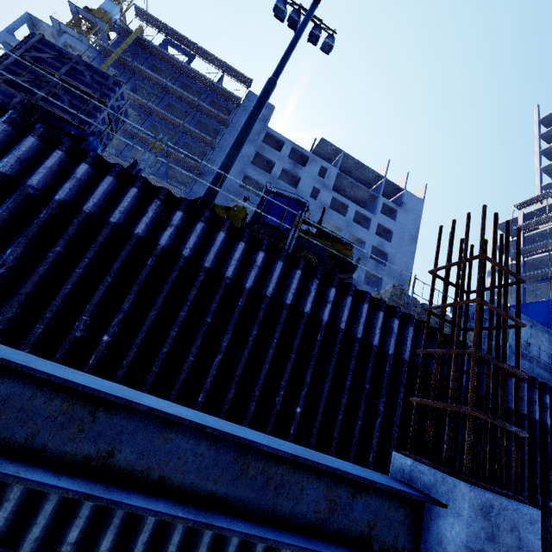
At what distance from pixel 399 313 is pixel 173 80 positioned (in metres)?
40.7

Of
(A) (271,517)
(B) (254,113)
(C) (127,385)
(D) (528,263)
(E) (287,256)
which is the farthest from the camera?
(D) (528,263)

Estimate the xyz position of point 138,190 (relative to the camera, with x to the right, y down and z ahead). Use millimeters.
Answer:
(-2899, -1809, 5816)

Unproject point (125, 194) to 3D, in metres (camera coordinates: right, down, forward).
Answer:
(-3.12, -1.69, 5.72)

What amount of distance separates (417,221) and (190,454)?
161 ft

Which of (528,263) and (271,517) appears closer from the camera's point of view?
(271,517)

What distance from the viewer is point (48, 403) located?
4.09 feet

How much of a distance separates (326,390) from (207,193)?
5.57 m

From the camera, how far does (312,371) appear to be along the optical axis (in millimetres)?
6137

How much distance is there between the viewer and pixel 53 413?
124 centimetres

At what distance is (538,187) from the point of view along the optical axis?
144 ft

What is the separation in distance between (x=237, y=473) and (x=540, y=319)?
41.9 meters

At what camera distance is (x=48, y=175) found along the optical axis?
5.32 metres

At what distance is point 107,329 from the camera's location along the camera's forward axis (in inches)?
196

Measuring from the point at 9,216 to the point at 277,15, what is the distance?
12483 millimetres

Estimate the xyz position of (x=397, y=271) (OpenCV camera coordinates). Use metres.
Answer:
(17.38, -0.68, 39.59)

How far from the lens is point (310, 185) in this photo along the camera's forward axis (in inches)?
1497

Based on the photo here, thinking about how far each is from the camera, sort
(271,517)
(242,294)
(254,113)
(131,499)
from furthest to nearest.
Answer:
(254,113) → (242,294) → (271,517) → (131,499)

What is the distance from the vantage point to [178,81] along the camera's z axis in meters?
34.9

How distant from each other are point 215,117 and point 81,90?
31697 millimetres

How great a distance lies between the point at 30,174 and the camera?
5270 mm

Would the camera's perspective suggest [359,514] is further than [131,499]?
Yes

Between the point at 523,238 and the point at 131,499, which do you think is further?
the point at 523,238
